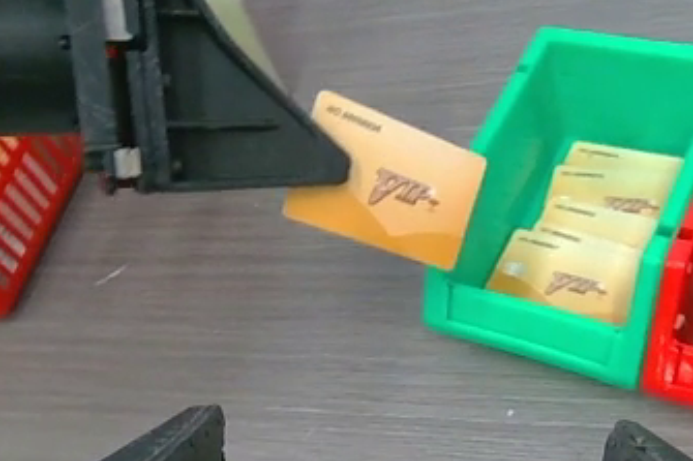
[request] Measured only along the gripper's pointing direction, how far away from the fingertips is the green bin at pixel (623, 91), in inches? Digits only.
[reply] 12.7
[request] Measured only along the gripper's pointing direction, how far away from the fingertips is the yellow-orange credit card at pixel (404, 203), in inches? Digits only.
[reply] 7.0
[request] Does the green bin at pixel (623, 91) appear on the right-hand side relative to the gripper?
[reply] Yes.
